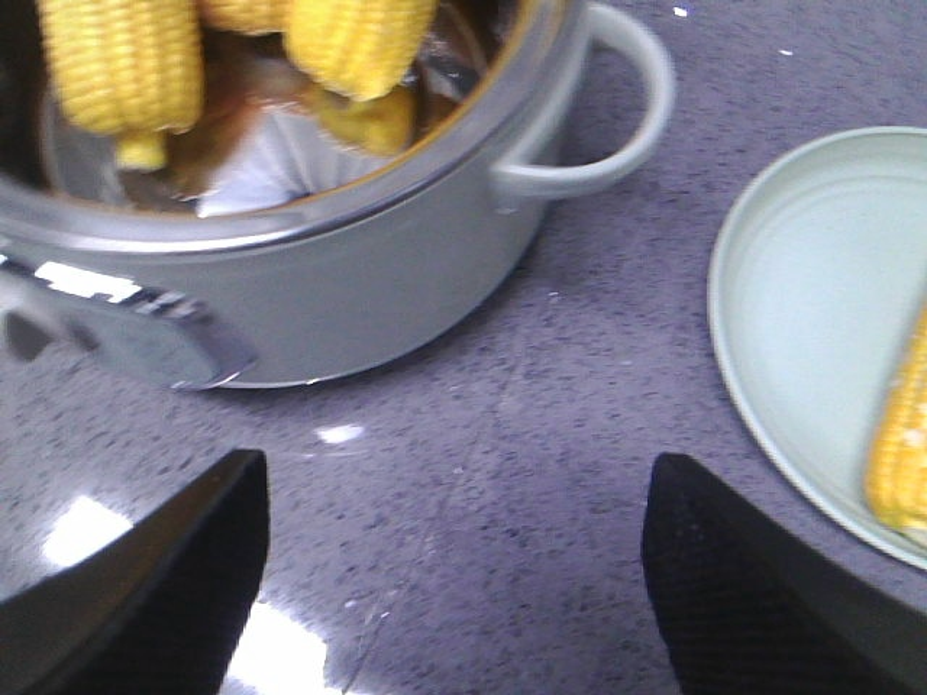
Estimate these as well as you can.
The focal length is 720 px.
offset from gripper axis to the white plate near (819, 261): 166 millimeters to the right / 22 millimeters down
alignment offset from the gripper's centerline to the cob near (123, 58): 120 millimeters to the left / 67 millimeters up
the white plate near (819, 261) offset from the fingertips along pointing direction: 221 millimeters
